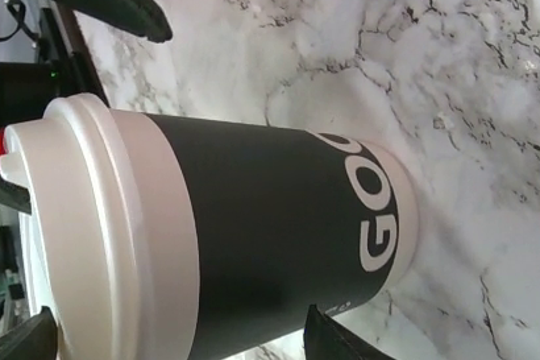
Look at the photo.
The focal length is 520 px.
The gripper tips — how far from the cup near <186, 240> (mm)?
About 34 millimeters
